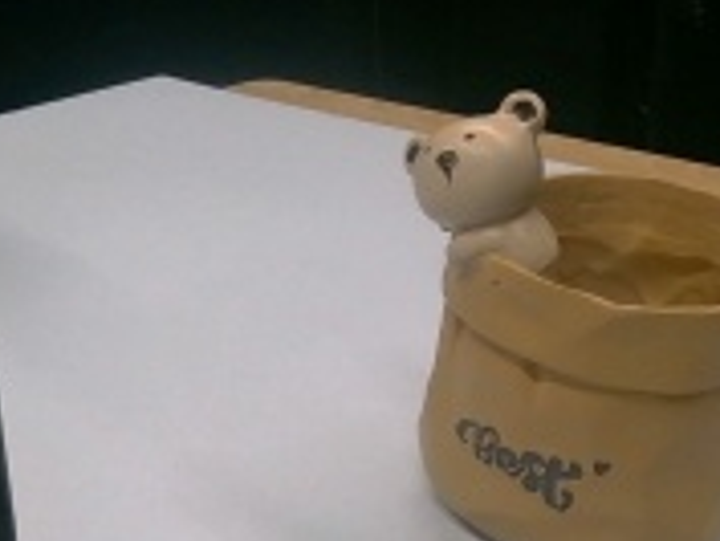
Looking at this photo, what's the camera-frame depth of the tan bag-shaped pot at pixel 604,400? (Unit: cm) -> 17.5 cm
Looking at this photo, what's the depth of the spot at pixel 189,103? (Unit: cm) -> 62.4 cm
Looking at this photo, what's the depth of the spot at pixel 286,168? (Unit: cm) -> 48.8 cm
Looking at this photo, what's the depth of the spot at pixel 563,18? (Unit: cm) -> 158.2 cm
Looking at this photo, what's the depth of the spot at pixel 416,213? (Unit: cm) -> 42.1 cm
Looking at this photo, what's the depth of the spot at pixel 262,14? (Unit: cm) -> 142.3 cm
